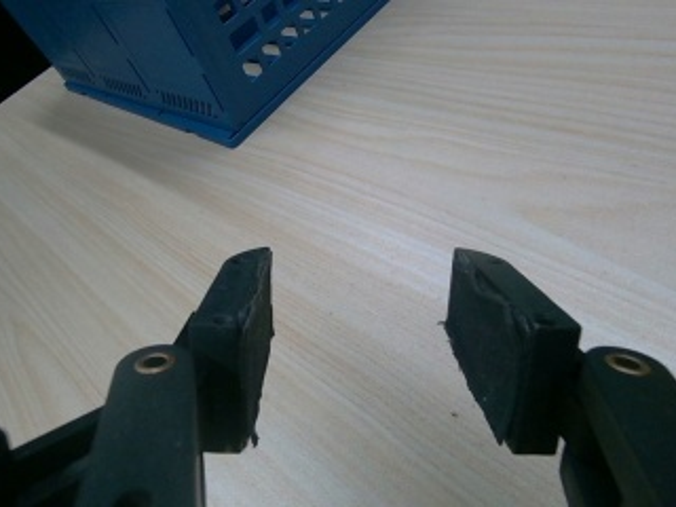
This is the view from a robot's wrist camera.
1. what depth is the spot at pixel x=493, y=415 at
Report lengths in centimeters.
The depth is 8.1 centimeters.
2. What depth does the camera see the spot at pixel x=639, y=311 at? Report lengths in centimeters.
Its depth is about 15.3 centimeters.
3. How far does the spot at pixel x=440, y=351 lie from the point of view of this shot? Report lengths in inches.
6.4 inches.
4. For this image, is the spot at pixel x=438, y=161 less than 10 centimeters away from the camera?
nope
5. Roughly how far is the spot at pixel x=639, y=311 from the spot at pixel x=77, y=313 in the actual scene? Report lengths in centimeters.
Around 23.9 centimeters.
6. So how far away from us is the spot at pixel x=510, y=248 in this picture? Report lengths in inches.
I'd estimate 7.1 inches.
